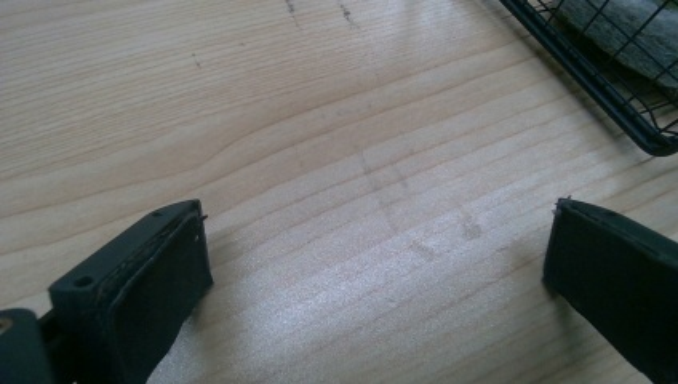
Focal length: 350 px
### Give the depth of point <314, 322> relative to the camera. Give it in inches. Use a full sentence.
The distance from the camera to point <314, 322> is 3.7 in.

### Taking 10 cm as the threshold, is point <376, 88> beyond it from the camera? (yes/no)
yes

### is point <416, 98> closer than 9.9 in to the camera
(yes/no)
yes

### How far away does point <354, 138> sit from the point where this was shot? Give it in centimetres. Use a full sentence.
The range from the camera to point <354, 138> is 11.9 cm.

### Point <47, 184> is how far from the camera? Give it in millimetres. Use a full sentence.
The range from the camera to point <47, 184> is 112 mm.

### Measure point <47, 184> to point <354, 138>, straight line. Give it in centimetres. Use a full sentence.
The vector from point <47, 184> to point <354, 138> has a length of 10.2 cm.

